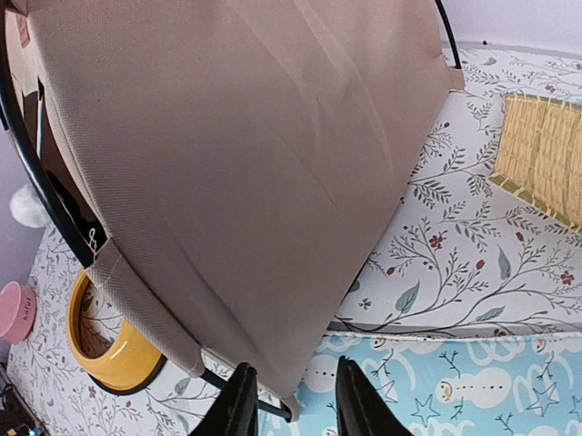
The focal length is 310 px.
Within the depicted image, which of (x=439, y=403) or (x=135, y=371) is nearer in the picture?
(x=439, y=403)

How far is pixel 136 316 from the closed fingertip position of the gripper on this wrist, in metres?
0.063

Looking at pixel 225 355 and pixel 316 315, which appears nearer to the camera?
pixel 225 355

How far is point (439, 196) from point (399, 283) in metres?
0.097

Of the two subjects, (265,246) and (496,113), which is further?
(496,113)

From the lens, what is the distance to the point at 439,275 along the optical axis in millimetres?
253

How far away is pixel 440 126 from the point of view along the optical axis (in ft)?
1.039

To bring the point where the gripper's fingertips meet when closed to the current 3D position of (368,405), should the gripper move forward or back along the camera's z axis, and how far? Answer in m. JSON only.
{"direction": "back", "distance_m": 0.029}

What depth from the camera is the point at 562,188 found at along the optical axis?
22.4 centimetres

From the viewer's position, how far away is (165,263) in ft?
0.383

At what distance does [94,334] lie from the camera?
36.2 cm

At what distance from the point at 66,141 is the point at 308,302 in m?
0.170

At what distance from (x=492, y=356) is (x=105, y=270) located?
0.867 ft

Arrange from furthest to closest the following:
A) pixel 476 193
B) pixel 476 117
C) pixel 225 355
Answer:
pixel 476 117 > pixel 476 193 > pixel 225 355

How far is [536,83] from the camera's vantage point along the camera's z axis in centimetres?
29.2

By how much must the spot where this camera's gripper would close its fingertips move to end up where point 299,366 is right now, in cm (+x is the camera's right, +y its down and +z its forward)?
(0.4, 6.1, 12.2)

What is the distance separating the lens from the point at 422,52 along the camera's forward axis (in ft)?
0.858

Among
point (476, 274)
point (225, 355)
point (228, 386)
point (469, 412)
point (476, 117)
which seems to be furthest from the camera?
point (476, 117)

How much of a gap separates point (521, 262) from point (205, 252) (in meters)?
0.266

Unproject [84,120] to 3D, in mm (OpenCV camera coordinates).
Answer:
(-73, -34, 88)

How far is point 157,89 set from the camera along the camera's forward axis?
109 mm

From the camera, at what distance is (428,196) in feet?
0.945

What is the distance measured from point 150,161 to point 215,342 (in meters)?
0.091

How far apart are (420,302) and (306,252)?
0.131 m

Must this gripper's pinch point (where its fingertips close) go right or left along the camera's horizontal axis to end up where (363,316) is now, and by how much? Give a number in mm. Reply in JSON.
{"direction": "right", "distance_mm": 62}

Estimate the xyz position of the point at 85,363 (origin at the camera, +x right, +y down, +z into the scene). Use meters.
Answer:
(-0.255, 0.182, 0.293)

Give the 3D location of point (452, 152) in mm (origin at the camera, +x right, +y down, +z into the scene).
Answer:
(172, -69, 299)
